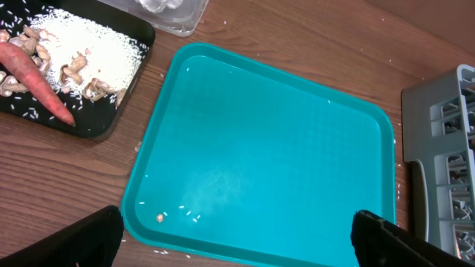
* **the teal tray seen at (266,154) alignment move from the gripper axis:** Right by 43 mm and down by 120 mm
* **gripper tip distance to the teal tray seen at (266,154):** 280 mm
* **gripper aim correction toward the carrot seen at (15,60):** Left by 271 mm and up by 25 mm
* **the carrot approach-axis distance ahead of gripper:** 230 mm
